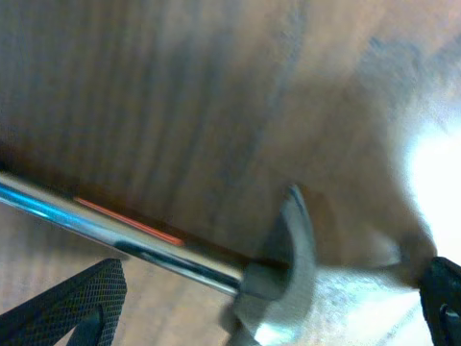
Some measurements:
What's the left-right separation from the fingertips to the metal shaft at (213,267) (millimetres)?
14 mm left
Horizontal and vertical move so the jaws point at the hammer at (269,282) (millimetres)?
3 mm right, 4 mm up
What vertical correction in the tool frame aligns the tool tip with the metal shaft at (213,267) (millimetres)?
5 mm up
Compute the depth of the hammer at (269,282) in camera coordinates.
(1) 177 mm (2) 348 mm (3) 90 mm
3
